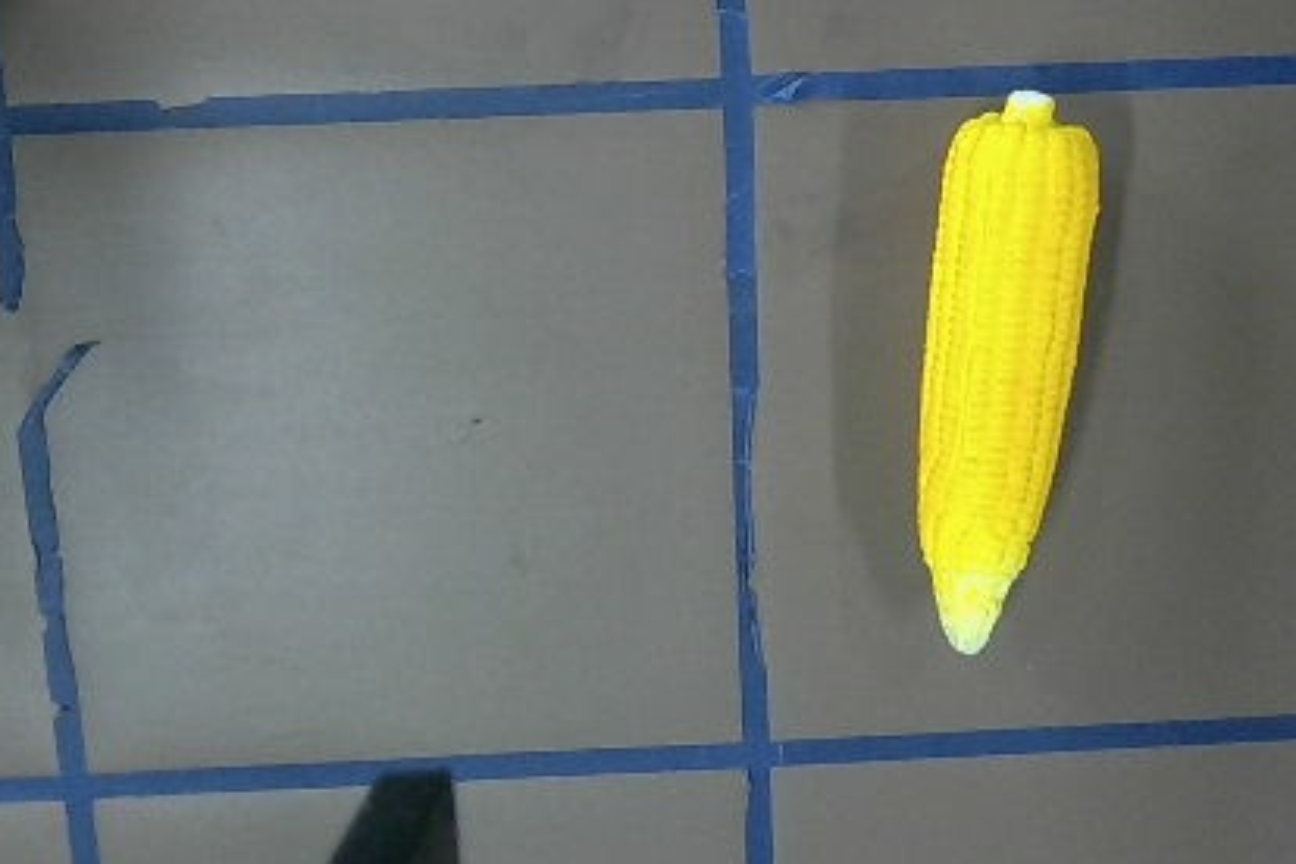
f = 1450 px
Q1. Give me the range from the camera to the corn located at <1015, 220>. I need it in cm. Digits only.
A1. 45.1

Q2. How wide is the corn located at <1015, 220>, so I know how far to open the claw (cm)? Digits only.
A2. 4.7

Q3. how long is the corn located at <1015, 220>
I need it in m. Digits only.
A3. 0.191

